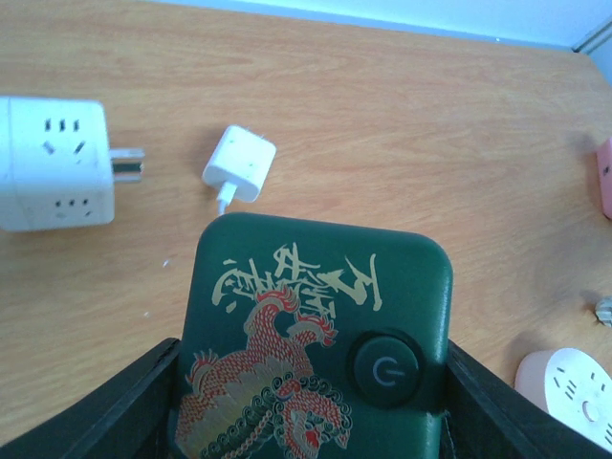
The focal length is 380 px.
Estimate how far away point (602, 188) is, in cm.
53.2
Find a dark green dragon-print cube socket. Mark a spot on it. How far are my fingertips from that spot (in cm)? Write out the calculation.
Where the fingertips would meet: pixel (305, 359), depth: about 9.5 cm
Dark green dragon-print cube socket: pixel (313, 358), depth: about 7.8 cm
Forward = object depth - fingertip depth = 7.8 - 9.5 = -1.7 cm
Right of the fingertips: about 0.1 cm
Down from the fingertips: about -0.7 cm
Total distance = sqrt(forward^2 + right^2 + down^2) = sqrt((-1.7)^2 + 0.1^2 + (-0.7)^2) = 1.8 cm
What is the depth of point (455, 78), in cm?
50.4
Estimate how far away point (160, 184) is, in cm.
26.5
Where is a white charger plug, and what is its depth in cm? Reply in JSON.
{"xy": [60, 169], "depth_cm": 18.5}
